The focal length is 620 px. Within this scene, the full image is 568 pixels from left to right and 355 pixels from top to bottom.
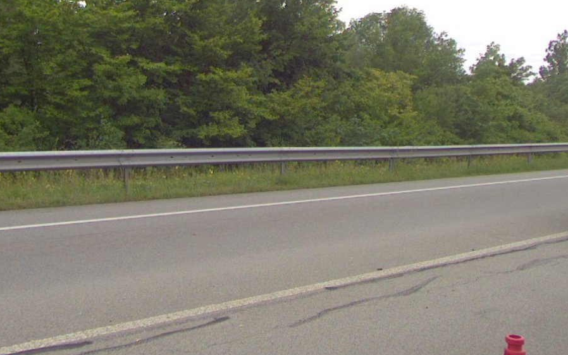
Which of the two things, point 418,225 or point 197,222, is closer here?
point 197,222

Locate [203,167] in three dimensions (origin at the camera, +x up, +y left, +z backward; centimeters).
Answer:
(22, 193, -1483)

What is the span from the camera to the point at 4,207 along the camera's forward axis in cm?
842

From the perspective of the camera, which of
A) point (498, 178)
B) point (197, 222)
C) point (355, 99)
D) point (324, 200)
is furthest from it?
point (355, 99)

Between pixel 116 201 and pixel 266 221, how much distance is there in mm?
2604

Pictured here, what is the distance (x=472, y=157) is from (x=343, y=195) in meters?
12.1

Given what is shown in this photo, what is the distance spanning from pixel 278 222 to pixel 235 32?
12.9 m

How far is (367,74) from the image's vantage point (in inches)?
1049

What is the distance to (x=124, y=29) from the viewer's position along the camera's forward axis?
1754cm

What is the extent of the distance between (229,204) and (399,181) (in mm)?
5686

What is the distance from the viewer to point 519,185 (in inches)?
570

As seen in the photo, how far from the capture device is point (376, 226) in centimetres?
878

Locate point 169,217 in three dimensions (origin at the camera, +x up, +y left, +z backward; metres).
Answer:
(-0.52, 1.53, -8.25)

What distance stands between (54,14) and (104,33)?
3.67 meters

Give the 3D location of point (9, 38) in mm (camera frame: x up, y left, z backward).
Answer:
(3499, 7231, -15328)

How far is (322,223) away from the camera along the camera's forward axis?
8.74 m

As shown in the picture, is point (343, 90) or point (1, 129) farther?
point (343, 90)

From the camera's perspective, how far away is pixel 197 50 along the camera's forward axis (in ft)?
60.6

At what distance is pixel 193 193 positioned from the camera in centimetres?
1082

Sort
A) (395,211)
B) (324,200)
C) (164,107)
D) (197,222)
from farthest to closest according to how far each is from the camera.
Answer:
(164,107) > (324,200) > (395,211) > (197,222)

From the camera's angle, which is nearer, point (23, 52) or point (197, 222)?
point (197, 222)

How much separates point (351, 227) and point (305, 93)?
11.7m

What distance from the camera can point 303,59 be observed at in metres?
26.5
